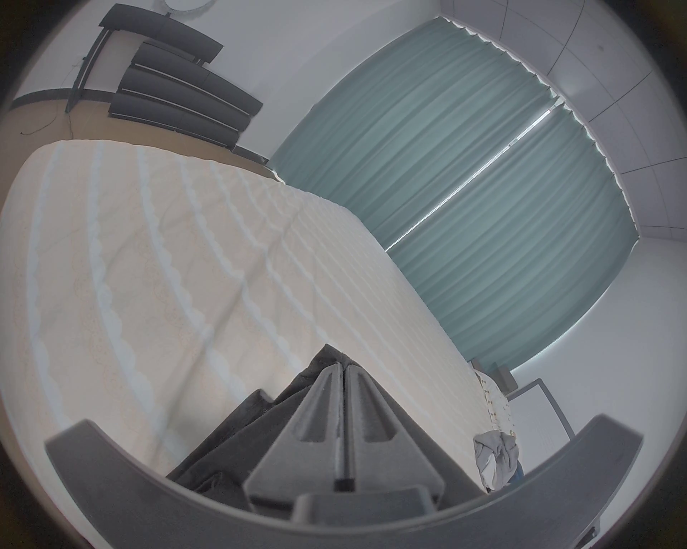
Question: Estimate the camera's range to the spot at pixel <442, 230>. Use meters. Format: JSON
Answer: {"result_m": 1.39}

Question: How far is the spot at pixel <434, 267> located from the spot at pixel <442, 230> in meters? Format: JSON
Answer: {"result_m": 0.31}

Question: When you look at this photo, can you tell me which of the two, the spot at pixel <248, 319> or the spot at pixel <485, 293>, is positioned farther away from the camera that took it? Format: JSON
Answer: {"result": "spot at pixel <485, 293>"}

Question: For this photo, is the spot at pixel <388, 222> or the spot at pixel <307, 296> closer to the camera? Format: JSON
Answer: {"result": "spot at pixel <307, 296>"}

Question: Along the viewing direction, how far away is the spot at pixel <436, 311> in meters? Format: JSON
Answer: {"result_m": 1.51}

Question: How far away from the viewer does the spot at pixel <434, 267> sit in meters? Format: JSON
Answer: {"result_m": 1.46}

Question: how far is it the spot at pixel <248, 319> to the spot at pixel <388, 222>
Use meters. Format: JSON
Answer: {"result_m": 1.52}

